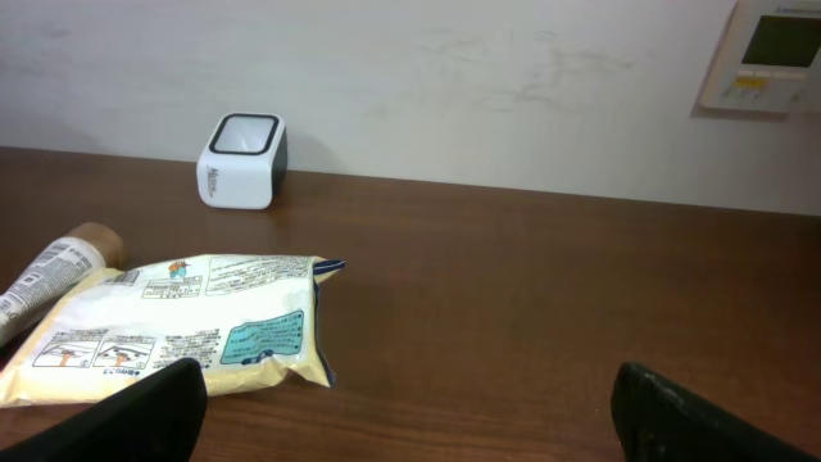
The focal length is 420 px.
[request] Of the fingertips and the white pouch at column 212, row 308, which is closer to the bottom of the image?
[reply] The fingertips are nearer the bottom of the image than the white pouch at column 212, row 308.
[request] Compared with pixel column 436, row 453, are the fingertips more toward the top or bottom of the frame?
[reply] The fingertips are closer to the top edge than pixel column 436, row 453.
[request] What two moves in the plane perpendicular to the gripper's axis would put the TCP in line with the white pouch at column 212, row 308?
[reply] The in-plane displacement from the gripper axis to the white pouch at column 212, row 308 amounts to 14.8 cm to the left and 11.3 cm down.
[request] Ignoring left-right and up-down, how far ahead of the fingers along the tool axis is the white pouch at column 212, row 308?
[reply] The remaining forward travel before the fingers are even with the white pouch is 18.6 cm.
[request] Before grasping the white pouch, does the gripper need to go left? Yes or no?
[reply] yes
